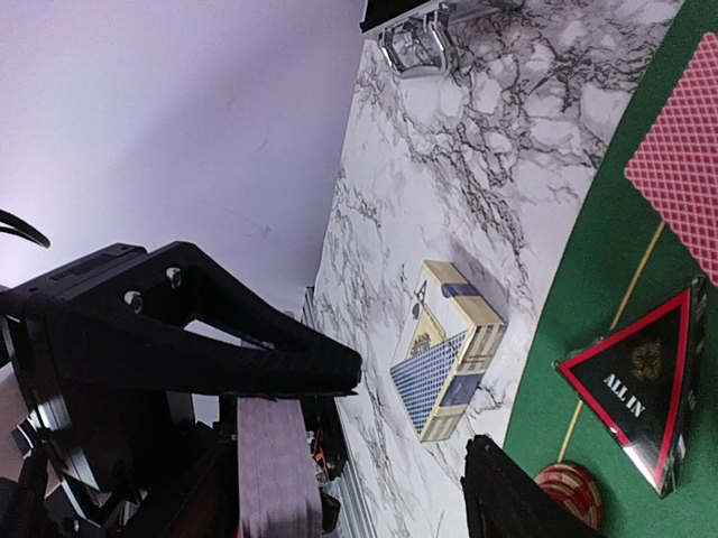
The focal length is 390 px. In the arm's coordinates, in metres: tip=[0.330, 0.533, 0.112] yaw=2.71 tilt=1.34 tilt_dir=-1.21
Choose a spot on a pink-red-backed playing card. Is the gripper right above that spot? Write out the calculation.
Pink-red-backed playing card: at (671, 168)
Where the gripper would land: (587, 420)
Gap right in the image ≈ 0.057 m
Gap up in the image ≈ 0.079 m
Image right, in the arm's axes = (cos(yaw), sin(yaw)) = (cos(2.71), sin(2.71)) = (-0.908, 0.418)
Image up, in the arm's axes = (-sin(yaw), cos(yaw)) = (-0.418, -0.908)
Move = gap right · image right + gap up · image up = 0.057 · (-0.908, 0.418) + 0.079 · (-0.418, -0.908) = (-0.085, -0.048) m
Target = tip + move = (0.330, 0.533) + (-0.085, -0.048) = (0.245, 0.485) m
Distance to move = √((-0.085)² + (-0.048)²) = 0.098 m
Lined up (within 0.02 m)? 0.098 ≥ 0.02, so no
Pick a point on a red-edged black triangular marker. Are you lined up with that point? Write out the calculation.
Red-edged black triangular marker: at (634, 376)
Where the gripper would land: (587, 420)
Gap right in the image ≈ 0.030 m
Gap up in the image ≈ 0.016 m
Image right, in the arm's axes = (cos(yaw), sin(yaw)) = (cos(2.71), sin(2.71)) = (-0.908, 0.418)
Image up, in the arm's axes = (-sin(yaw), cos(yaw)) = (-0.418, -0.908)
Move = gap right · image right + gap up · image up = 0.030 · (-0.908, 0.418) + 0.016 · (-0.418, -0.908) = (-0.034, -0.002) m
Target = tip + move = (0.330, 0.533) + (-0.034, -0.002) = (0.296, 0.531) m
Distance to move = √((-0.034)² + (-0.002)²) = 0.034 m
Lined up (within 0.02 m)? 0.034 ≥ 0.02, so no
